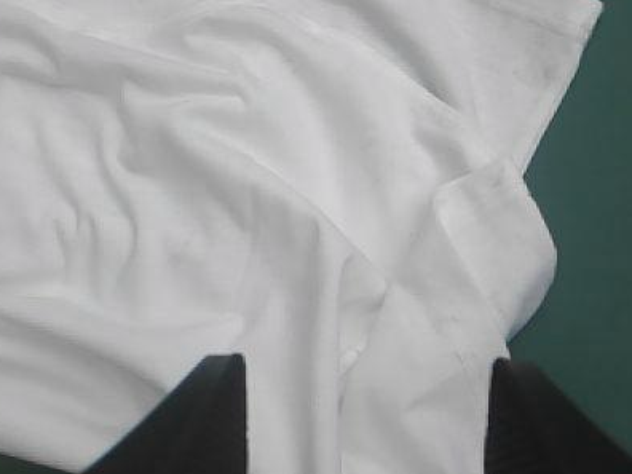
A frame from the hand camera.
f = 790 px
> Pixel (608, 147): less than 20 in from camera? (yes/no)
yes
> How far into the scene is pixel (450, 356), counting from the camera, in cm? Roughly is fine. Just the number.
33
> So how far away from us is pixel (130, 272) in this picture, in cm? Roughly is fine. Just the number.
39
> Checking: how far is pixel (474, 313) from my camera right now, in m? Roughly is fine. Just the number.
0.33
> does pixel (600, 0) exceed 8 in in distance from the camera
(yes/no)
yes
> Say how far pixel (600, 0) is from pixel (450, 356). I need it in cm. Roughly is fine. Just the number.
19
